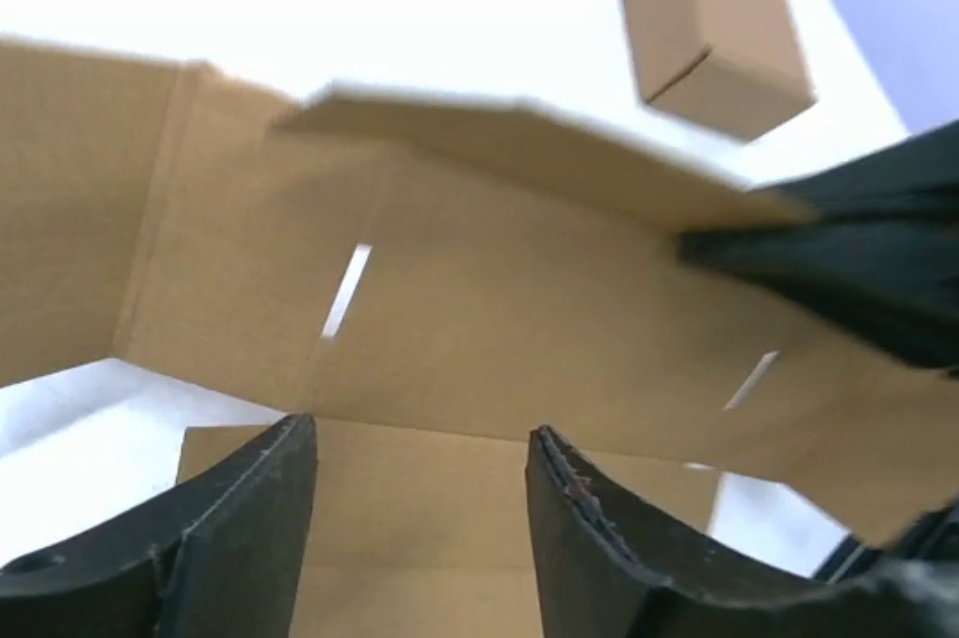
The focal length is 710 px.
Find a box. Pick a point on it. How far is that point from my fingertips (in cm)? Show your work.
Where the fingertips would meet: pixel (418, 437), depth ≈ 14.9 cm
Box: pixel (719, 61), depth ≈ 37.9 cm
Forward = object depth - fingertip depth = 37.9 - 14.9 = 23.0 cm
Right of the fingertips ≈ 15.5 cm
Down from the fingertips ≈ -17.6 cm
Distance = √(forward² + right² + down²) = √(23.0² + 15.5² + (-17.6)²) = 32.8 cm
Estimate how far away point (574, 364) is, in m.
0.240
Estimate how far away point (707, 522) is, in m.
0.319
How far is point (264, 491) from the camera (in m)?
0.107
